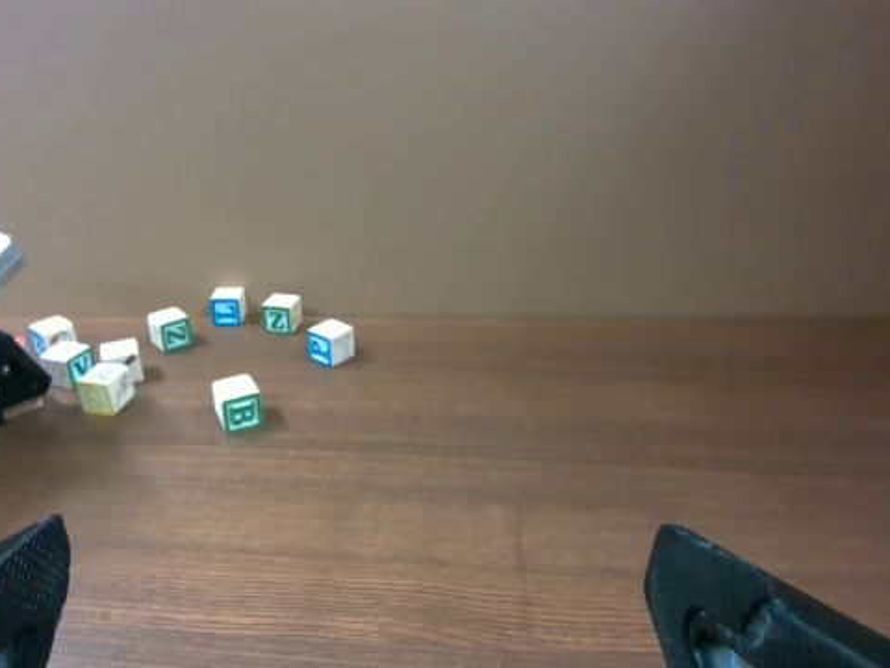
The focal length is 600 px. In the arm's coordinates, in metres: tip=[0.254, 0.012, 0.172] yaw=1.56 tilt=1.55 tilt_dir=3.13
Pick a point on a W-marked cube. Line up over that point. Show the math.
W-marked cube: pixel (106, 383)
Where the gripper would land: below the image
Gap right in the image ≈ -0.200 m
Gap up in the image ≈ 0.330 m
Image right, in the arm's axes = (cos(yaw), sin(yaw)) = (cos(1.56), sin(1.56)) = (0.011, 1.000)
Image up, in the arm's axes = (-sin(yaw), cos(yaw)) = (-1.000, 0.011)
Move = gap right · image right + gap up · image up = -0.200 · (0.011, 1.000) + 0.330 · (-1.000, 0.011) = (-0.332, -0.196) m
New position = tip + move = (0.254, 0.012) + (-0.332, -0.196) = (-0.078, -0.184) m
Length of the move = √((-0.332)² + (-0.196)²) = 0.386 m
Already lined up (within 0.02 m)? 0.386 ≥ 0.02, so no
